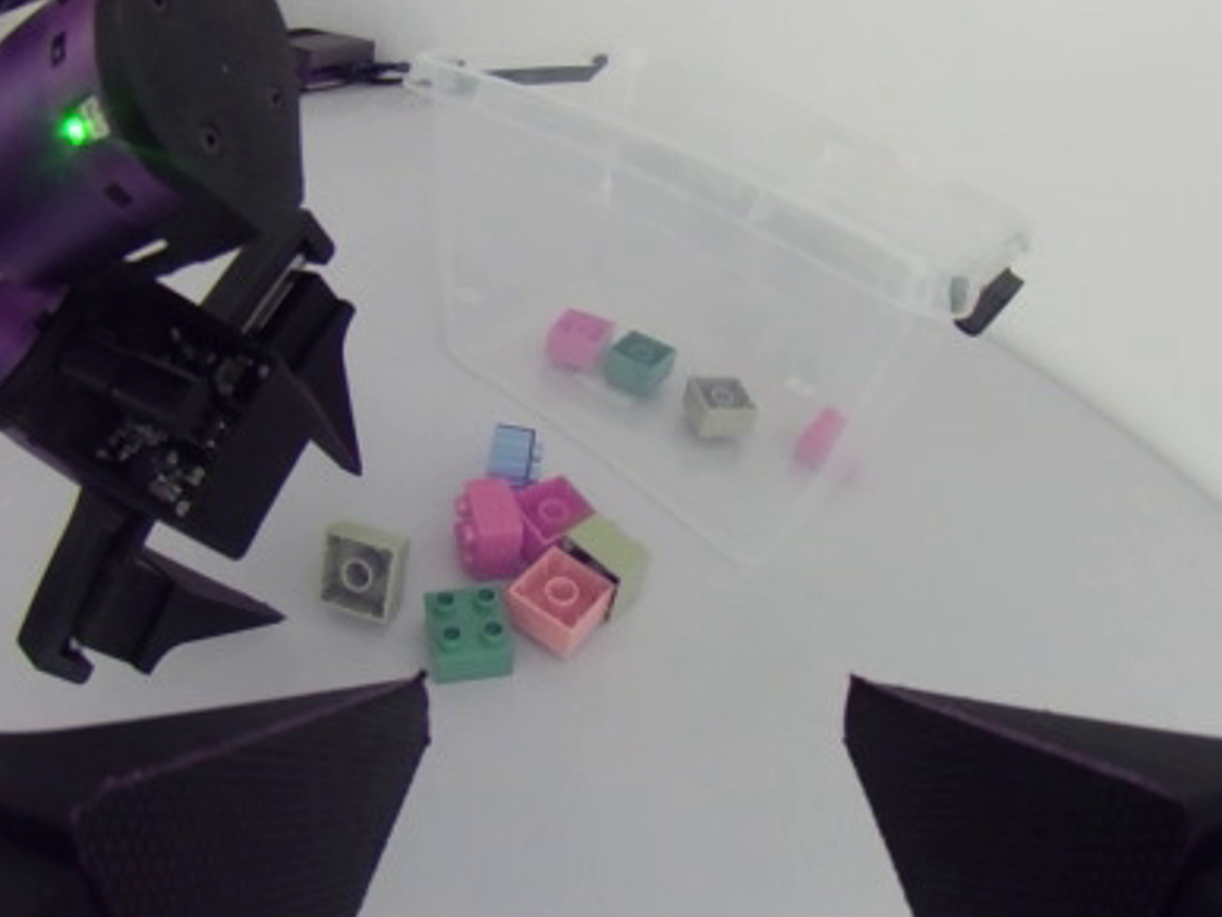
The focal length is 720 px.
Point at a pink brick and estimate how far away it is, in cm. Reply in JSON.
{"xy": [559, 597], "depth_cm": 29.1}
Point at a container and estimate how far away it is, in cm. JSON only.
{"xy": [662, 203], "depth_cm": 24.3}
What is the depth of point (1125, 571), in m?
0.411
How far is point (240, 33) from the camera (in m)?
0.086
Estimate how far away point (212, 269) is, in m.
0.438
